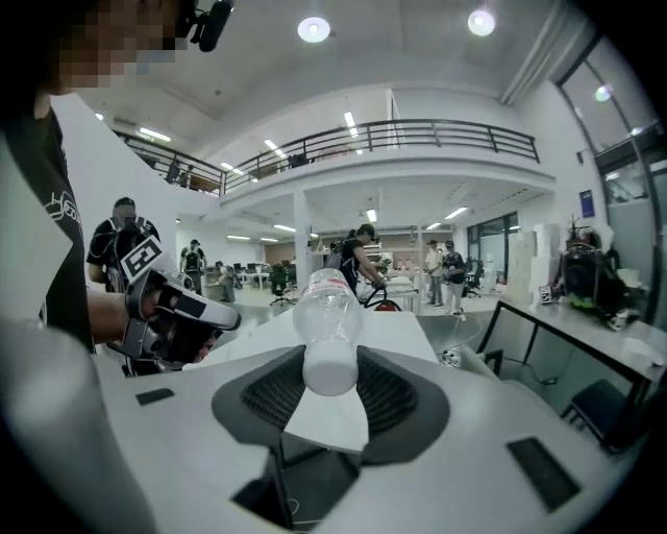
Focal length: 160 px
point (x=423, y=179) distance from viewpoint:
2.384 meters.
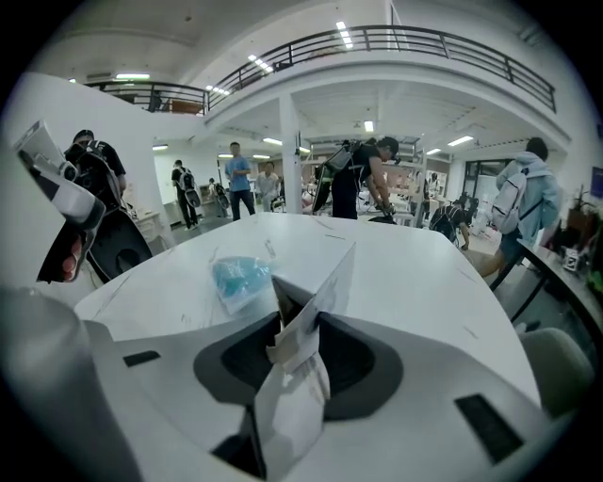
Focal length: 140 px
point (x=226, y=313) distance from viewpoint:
0.150 meters.
